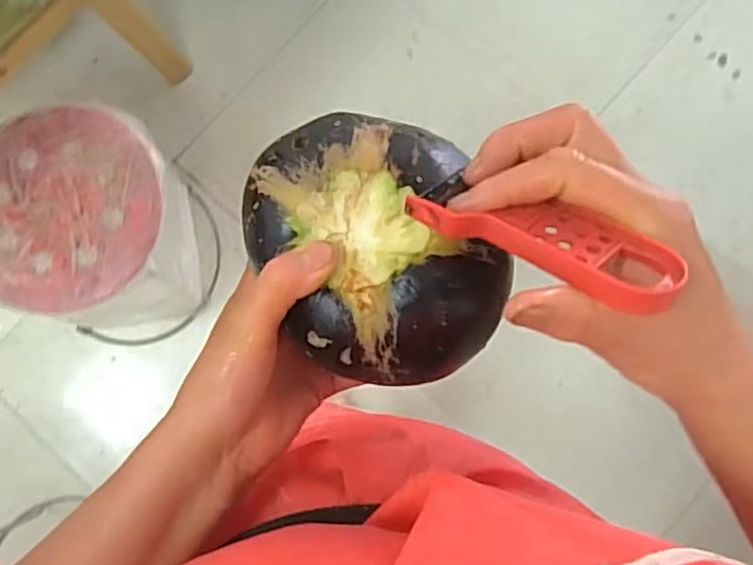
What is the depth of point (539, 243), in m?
0.26
